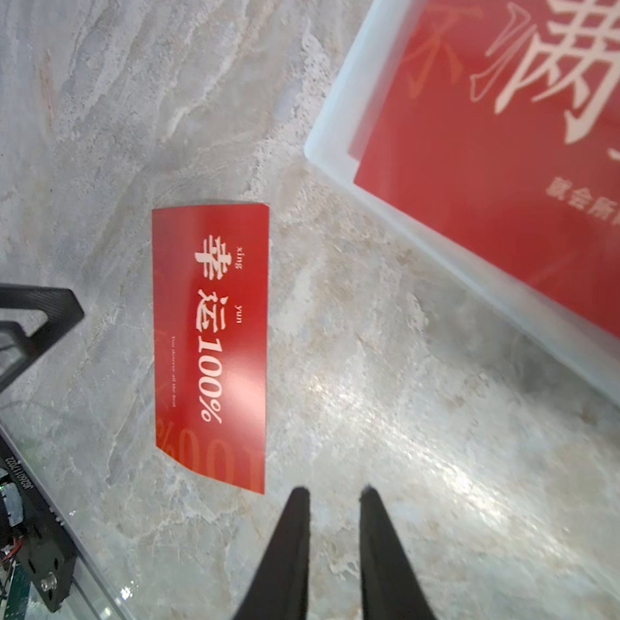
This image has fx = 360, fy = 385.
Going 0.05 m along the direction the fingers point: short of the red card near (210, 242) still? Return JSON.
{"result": true}

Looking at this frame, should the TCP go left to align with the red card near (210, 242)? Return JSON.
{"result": true}

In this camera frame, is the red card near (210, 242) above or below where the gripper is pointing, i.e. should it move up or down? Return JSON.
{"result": "up"}

